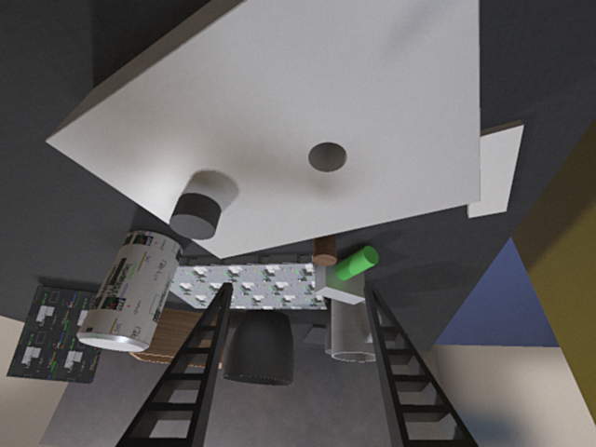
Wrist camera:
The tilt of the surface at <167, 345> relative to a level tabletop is 90 degrees.
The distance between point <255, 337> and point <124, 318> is 26.8 centimeters.
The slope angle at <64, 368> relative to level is 69 degrees.
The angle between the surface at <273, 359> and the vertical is 3 degrees.
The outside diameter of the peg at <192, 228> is 3.0 centimeters.
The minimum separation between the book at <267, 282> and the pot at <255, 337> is 3.4 centimeters.
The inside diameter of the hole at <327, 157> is 2.1 centimeters.
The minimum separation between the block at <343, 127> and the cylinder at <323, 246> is 6.5 centimeters.
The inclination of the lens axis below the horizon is 35 degrees.
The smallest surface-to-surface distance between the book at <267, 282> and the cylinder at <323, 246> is 3.0 centimeters.
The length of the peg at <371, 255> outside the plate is 5.3 centimeters.
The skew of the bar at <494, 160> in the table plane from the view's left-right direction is 65 degrees.
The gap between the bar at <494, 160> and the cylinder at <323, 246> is 12.8 centimeters.
